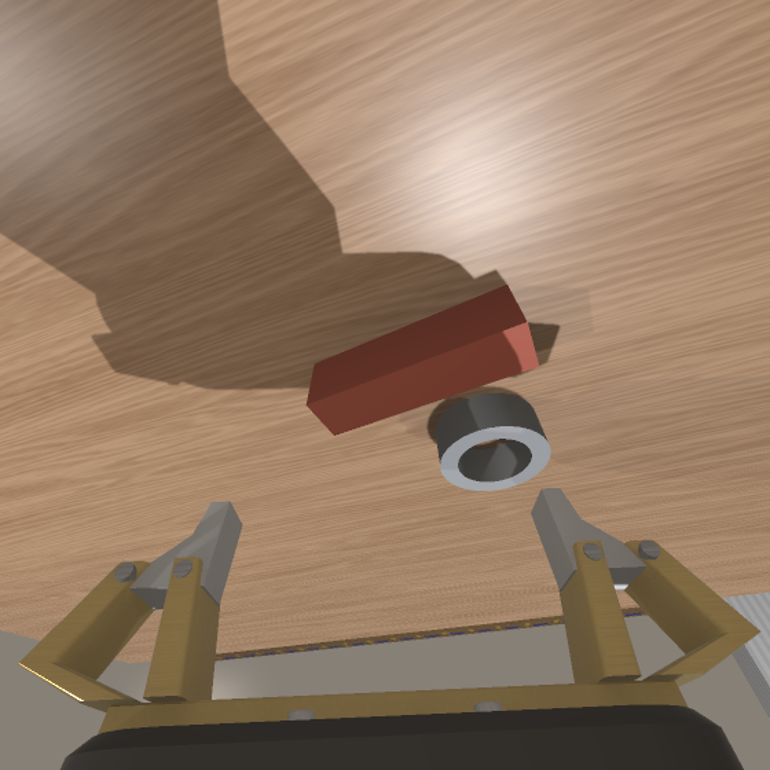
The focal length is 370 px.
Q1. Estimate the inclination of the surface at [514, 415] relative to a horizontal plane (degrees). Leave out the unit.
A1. 90

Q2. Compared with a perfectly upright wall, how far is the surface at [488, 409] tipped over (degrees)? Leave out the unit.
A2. 0

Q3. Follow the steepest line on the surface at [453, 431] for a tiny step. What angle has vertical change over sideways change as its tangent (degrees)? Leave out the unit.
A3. 90

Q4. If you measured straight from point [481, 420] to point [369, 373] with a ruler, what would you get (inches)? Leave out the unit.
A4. 2.1

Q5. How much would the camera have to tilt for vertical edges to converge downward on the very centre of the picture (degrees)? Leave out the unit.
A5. 43

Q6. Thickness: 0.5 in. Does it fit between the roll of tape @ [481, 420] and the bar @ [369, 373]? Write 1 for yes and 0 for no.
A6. 1

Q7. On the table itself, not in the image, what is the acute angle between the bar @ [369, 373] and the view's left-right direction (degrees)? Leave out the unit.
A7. 26

